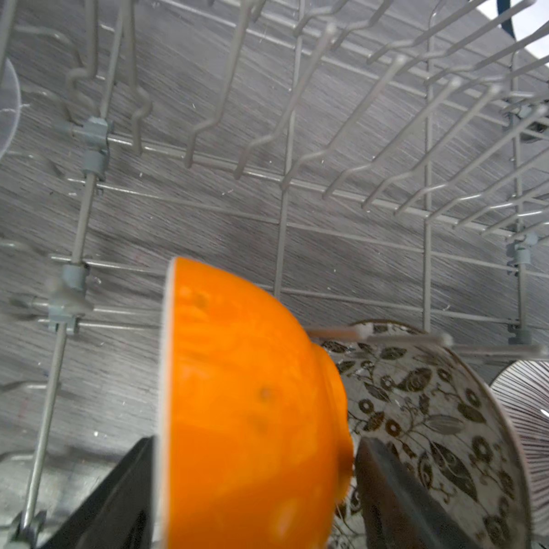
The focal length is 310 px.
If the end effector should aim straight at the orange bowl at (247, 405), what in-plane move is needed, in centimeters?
left: 0.5 cm / up: 2.8 cm
